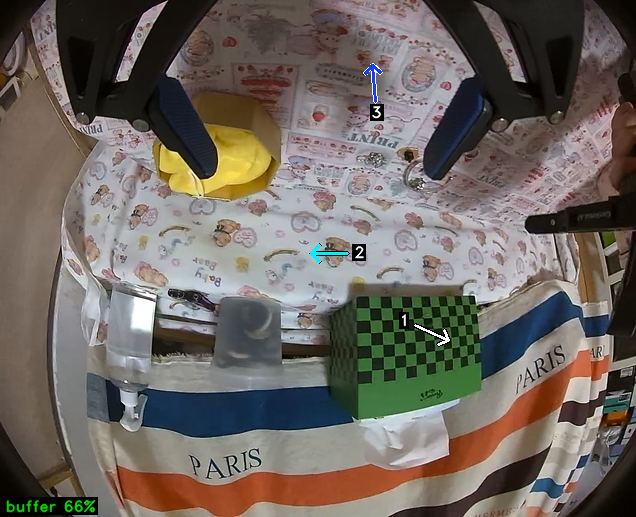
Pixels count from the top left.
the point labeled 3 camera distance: 15 centimeters
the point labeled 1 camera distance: 24 centimeters
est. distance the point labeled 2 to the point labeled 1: 20 centimeters
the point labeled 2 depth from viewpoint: 28 centimeters
